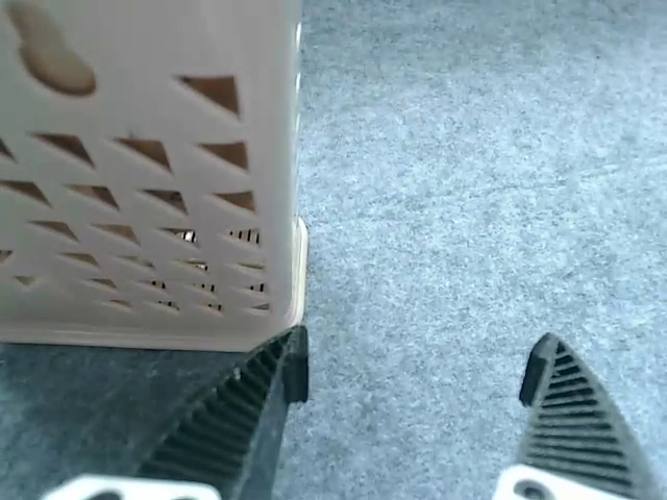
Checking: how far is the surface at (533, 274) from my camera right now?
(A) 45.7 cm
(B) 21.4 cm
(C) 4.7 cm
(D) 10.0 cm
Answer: B
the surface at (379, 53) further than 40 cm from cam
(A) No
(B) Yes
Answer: A
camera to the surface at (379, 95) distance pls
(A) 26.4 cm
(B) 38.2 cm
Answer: A
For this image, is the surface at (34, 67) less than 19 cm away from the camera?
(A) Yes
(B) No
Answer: A
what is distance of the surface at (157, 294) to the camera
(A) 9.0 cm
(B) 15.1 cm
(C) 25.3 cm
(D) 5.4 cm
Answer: B
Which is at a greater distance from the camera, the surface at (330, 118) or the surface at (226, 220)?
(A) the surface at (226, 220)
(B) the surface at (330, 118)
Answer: B
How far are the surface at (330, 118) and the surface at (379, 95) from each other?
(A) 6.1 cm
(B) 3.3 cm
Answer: B
